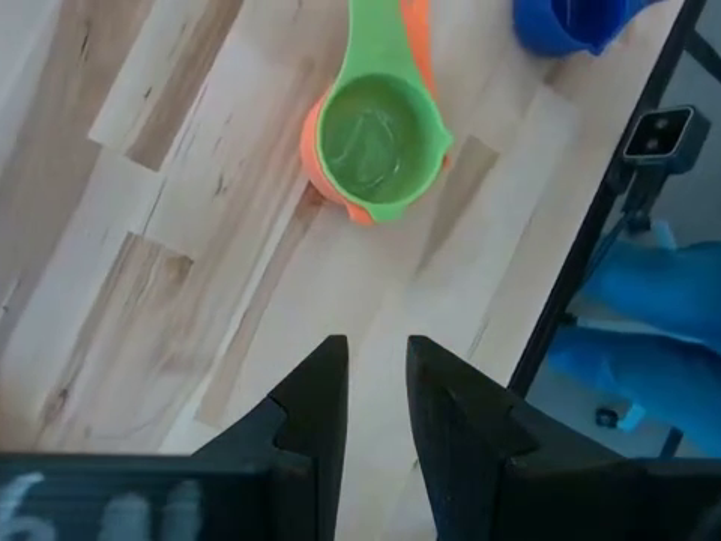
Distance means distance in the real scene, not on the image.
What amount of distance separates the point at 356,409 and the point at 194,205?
7.43 inches

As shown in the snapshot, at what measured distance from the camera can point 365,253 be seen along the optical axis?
0.354 meters

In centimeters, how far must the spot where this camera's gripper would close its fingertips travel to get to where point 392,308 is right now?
25.9

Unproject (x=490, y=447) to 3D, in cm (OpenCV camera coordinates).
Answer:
(1.7, 2.3, 6.3)

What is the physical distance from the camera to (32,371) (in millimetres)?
283

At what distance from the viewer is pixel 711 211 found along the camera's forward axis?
1734 millimetres

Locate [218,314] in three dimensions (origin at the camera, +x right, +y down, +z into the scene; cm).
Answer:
(-9.5, 3.0, 32.1)

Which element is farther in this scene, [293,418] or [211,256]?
[211,256]

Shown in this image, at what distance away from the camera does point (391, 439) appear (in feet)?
1.247

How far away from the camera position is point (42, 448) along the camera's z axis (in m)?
0.290

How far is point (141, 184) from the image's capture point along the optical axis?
11.60 inches

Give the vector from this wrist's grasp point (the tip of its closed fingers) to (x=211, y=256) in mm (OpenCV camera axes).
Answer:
(-103, -29, 205)

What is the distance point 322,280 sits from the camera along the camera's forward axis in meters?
0.345

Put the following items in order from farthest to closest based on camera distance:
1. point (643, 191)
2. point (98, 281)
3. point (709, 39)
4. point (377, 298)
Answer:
point (709, 39), point (643, 191), point (377, 298), point (98, 281)

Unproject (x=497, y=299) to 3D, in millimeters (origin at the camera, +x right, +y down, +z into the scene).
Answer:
(111, 24, 401)

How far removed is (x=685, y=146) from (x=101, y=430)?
0.470 meters

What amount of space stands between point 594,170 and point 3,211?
43.4cm

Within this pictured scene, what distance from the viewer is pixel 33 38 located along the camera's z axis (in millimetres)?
265

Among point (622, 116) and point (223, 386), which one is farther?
point (622, 116)

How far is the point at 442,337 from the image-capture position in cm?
38.6

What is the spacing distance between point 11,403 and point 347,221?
0.791 ft

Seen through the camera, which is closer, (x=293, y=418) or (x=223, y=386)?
(x=293, y=418)

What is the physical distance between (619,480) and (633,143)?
1.464 feet

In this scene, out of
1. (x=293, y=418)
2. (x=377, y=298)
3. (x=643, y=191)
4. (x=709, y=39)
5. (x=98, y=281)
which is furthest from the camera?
(x=709, y=39)

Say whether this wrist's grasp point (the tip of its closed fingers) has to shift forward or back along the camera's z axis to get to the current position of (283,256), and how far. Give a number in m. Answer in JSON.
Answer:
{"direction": "forward", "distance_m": 0.223}

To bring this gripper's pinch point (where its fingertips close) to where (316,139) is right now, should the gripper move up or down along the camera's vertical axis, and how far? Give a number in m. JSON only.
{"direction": "up", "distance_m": 0.094}

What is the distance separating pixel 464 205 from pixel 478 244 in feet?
0.109
